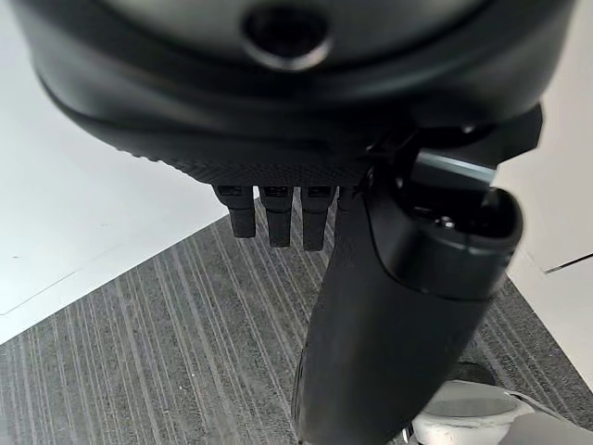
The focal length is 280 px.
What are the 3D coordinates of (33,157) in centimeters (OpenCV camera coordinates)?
(-33.7, -9.3, 33.8)

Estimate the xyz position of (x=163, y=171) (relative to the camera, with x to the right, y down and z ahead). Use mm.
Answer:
(-235, -100, 449)

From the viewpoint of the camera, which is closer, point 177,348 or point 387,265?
point 387,265

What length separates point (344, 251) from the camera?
2.93 inches

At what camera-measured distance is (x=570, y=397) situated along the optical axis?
0.429m

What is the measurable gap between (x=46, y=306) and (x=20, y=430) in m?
0.244

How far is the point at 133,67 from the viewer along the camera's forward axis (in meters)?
0.046

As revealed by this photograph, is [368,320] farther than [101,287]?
No

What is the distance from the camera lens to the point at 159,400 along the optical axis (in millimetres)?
515

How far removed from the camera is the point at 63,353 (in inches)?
22.21

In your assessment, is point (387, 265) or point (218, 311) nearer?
point (387, 265)

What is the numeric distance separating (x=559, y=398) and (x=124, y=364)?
0.751 meters

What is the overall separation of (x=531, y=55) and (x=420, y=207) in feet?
0.101

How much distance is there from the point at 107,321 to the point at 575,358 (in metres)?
0.826

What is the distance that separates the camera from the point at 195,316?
54.8 cm

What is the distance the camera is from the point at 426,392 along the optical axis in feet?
0.232

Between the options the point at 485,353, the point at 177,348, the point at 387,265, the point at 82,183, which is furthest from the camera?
the point at 177,348

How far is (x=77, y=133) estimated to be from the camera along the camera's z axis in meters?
0.339

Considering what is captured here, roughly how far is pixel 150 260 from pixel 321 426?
0.595 metres

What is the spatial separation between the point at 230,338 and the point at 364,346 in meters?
0.518

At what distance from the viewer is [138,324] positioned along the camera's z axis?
55.7 cm

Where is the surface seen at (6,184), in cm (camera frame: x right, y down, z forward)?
(-38.6, -6.2, 34.9)

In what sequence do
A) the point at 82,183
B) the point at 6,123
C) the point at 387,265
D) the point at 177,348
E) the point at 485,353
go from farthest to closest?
1. the point at 177,348
2. the point at 485,353
3. the point at 82,183
4. the point at 6,123
5. the point at 387,265
